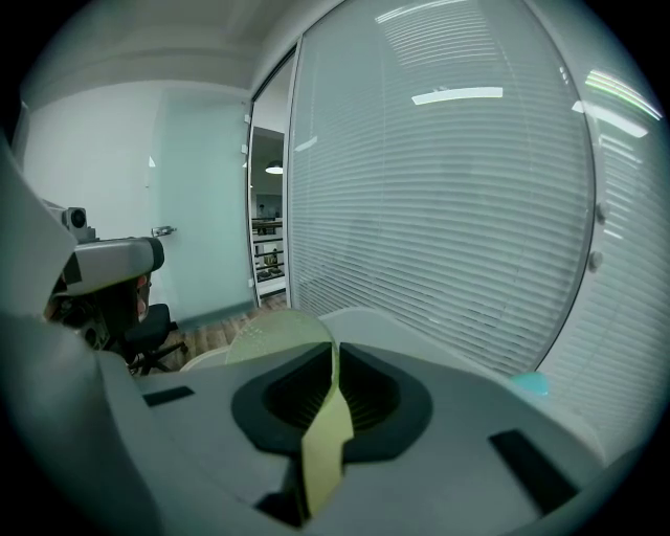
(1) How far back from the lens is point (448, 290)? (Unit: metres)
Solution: 0.295 metres
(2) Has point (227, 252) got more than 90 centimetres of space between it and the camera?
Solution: Yes
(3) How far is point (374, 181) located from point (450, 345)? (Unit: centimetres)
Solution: 44.9 centimetres
